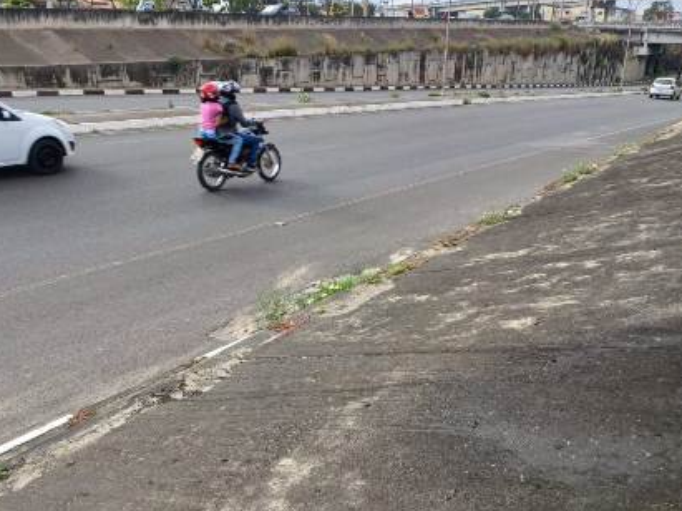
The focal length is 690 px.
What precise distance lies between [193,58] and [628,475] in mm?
43978

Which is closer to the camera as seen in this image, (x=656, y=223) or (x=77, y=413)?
(x=77, y=413)

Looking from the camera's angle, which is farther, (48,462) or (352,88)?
(352,88)

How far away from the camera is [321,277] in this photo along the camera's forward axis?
290 inches

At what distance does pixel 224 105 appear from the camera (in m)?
11.2

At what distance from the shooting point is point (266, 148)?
12002mm

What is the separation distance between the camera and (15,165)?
11.3m

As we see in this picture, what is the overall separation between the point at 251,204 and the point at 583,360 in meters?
7.22

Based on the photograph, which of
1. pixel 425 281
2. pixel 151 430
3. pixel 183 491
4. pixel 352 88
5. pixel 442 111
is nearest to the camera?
pixel 183 491

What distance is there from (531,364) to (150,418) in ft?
7.55

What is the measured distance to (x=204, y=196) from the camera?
428 inches

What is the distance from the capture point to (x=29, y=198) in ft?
33.4

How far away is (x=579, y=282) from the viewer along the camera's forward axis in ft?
18.1

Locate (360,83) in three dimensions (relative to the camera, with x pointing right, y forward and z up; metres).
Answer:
(1.48, 50.74, 12.71)

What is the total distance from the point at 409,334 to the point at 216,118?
23.6 feet

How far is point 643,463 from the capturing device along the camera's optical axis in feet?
9.82

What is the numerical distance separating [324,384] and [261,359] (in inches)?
28.8

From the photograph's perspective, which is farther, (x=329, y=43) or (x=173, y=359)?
(x=329, y=43)

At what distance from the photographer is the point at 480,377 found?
407 centimetres

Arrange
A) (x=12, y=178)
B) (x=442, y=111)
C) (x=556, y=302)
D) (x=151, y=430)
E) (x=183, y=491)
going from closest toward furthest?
(x=183, y=491) → (x=151, y=430) → (x=556, y=302) → (x=12, y=178) → (x=442, y=111)

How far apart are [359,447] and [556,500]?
1041 millimetres

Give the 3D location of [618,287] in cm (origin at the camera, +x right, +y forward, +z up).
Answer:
(209, 516, -24)

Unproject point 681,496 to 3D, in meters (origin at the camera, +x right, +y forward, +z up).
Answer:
(1.36, 2.75, -0.96)
